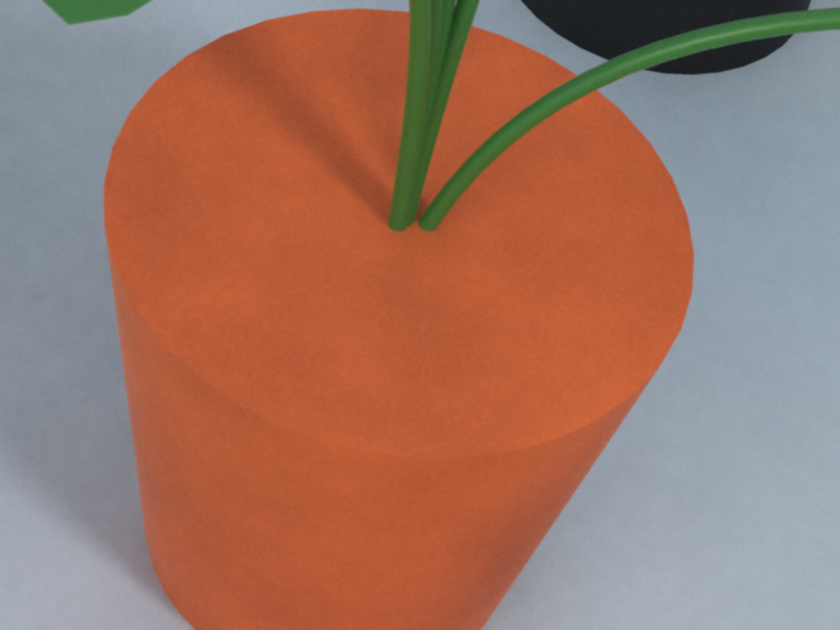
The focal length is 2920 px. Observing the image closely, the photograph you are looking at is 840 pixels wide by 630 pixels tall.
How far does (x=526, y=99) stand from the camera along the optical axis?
60.2cm

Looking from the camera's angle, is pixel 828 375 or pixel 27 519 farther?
pixel 828 375

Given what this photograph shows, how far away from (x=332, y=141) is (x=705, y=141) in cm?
19.2

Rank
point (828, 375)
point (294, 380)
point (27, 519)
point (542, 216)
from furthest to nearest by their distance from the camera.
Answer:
1. point (828, 375)
2. point (27, 519)
3. point (542, 216)
4. point (294, 380)

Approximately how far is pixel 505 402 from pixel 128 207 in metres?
0.083

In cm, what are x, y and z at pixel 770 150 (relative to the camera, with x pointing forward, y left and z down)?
(75.6, -9.1, -4.3)

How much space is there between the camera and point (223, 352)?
1.792 feet

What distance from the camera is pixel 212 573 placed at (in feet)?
1.980

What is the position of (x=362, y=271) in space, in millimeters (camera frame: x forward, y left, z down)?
(565, 11, -8)

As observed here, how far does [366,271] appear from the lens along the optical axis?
0.565m

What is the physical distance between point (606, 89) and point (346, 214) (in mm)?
202

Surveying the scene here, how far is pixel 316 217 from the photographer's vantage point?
572 millimetres

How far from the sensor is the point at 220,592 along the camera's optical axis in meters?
0.608

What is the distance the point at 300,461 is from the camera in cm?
54.6

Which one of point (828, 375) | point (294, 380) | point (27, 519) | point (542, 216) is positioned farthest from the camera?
point (828, 375)

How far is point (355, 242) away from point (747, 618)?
14.9 centimetres

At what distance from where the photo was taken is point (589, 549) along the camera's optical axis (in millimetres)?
664

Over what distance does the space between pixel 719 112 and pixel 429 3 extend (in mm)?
261

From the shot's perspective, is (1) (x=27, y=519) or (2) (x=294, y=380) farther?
(1) (x=27, y=519)

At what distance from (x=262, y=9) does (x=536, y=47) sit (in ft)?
0.239

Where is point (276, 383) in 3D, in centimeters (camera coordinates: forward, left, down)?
(54.3, 2.7, 1.3)

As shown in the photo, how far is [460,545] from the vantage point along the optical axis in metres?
0.575
